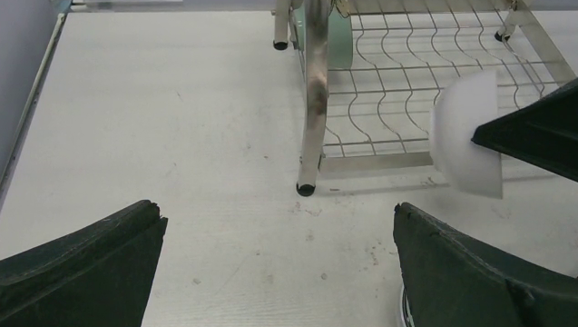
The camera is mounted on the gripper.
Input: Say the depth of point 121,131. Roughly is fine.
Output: 20 inches
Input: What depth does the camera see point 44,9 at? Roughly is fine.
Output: 25 inches
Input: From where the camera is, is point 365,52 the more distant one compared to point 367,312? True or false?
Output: true
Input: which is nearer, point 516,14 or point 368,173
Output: point 368,173
